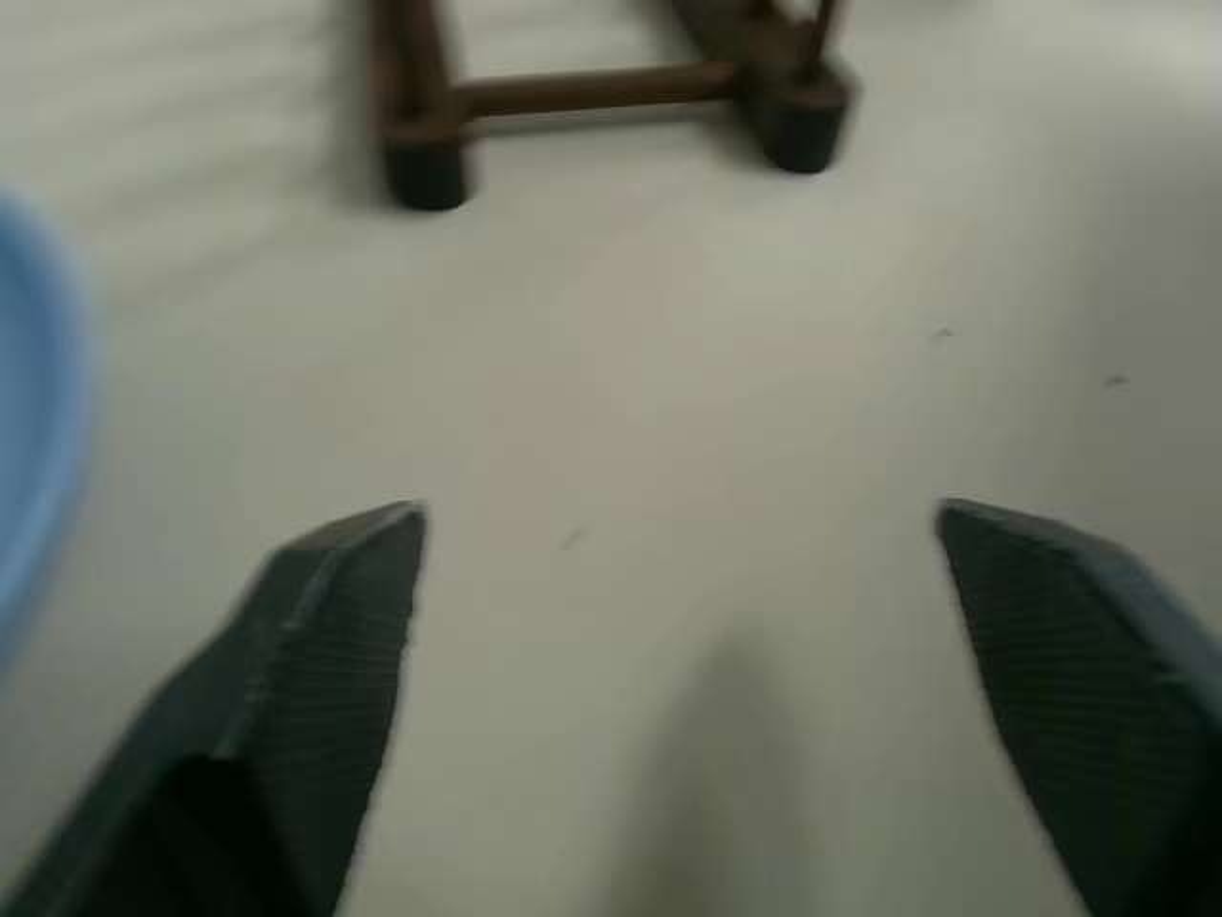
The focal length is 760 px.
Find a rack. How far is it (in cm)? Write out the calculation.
Location: (611, 98)
Opposite edges: (373, 106), (850, 106)
Size in pixels = 850 - 373 = 477 px
True size ≈ 12.7 cm
Distance = focal length * true size / size in pixels = 760 * 12.7 / 477 = 20.2 cm
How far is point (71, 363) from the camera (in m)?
0.136
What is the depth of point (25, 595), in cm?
11.3
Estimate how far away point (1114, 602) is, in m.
0.067
